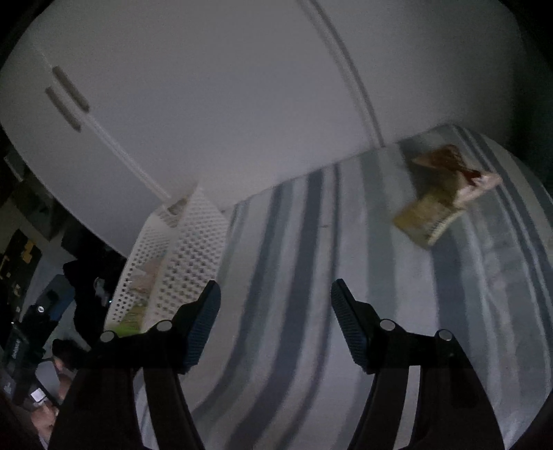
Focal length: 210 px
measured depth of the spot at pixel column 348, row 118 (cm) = 29.4
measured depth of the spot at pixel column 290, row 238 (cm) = 30.0
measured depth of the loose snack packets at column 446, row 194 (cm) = 19.0
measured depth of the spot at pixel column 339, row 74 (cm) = 24.2
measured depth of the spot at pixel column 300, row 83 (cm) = 26.1
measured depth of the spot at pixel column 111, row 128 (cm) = 30.7
